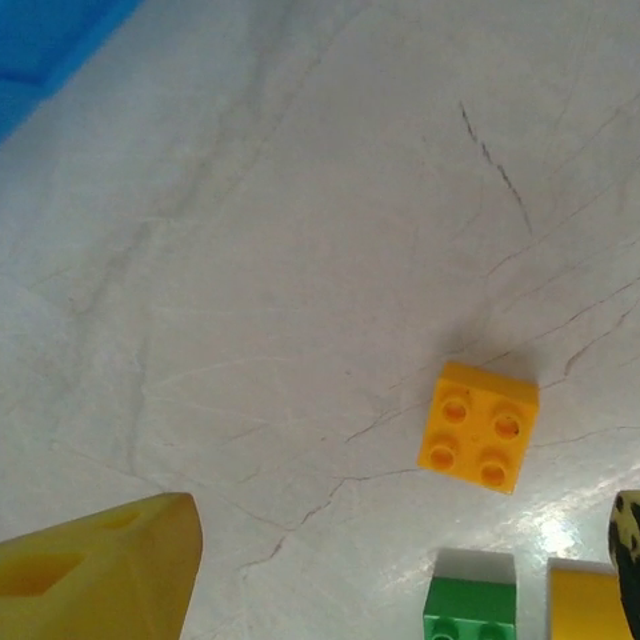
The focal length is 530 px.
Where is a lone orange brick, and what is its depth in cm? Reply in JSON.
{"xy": [478, 426], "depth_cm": 16.0}
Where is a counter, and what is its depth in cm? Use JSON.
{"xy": [310, 240], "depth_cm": 18.1}
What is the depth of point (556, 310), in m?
0.166
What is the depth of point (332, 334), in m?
0.186
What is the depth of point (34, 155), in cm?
20.1
